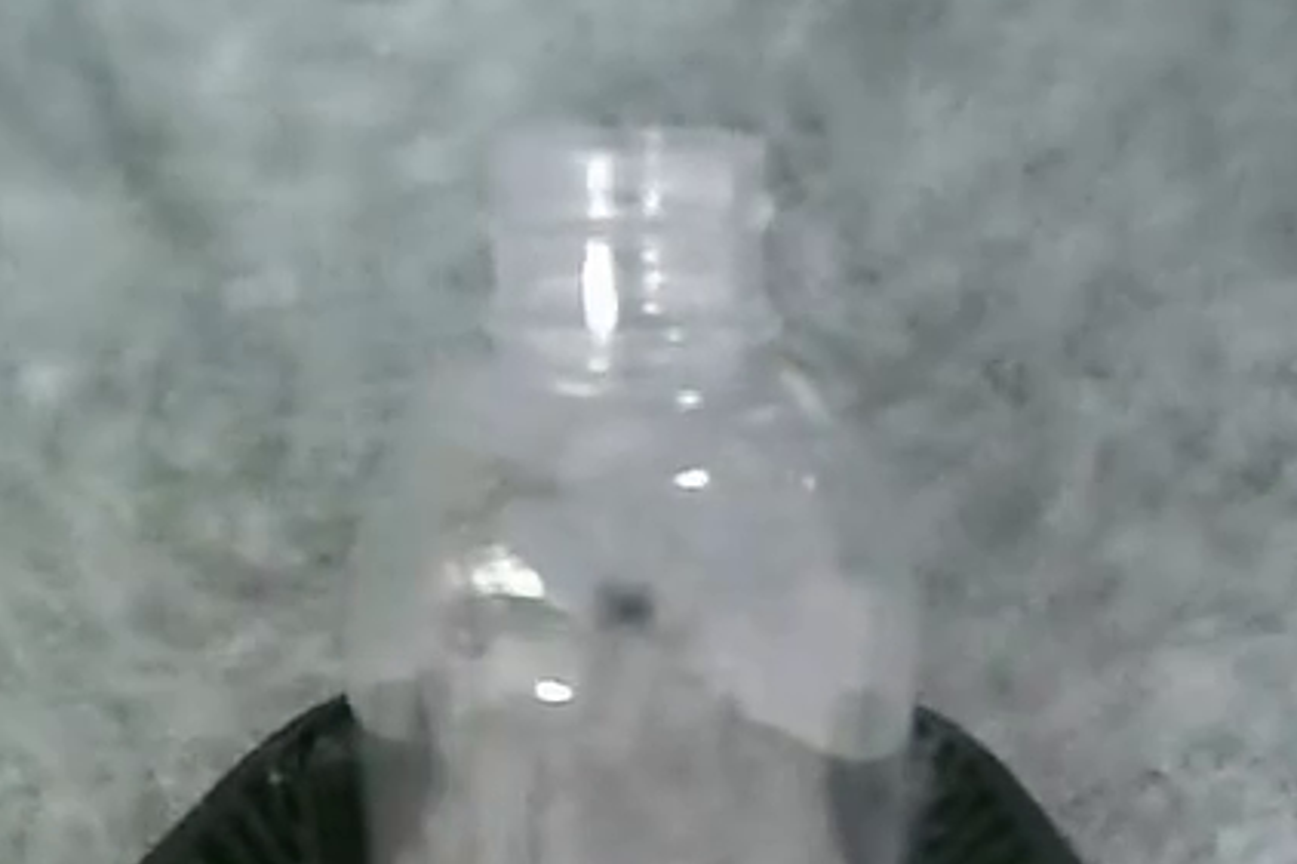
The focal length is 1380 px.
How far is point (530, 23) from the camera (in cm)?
10.8
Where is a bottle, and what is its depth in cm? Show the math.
Location: (631, 601)
Edges: (348, 687), (911, 687)
Size in the image = 911 - 348 = 563 px
Real size ≈ 4.9 cm
Depth = focal length × real size / size in the image = 1380 × 4.9 / 563 = 12.0 cm
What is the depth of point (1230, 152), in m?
0.116
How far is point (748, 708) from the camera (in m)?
0.116
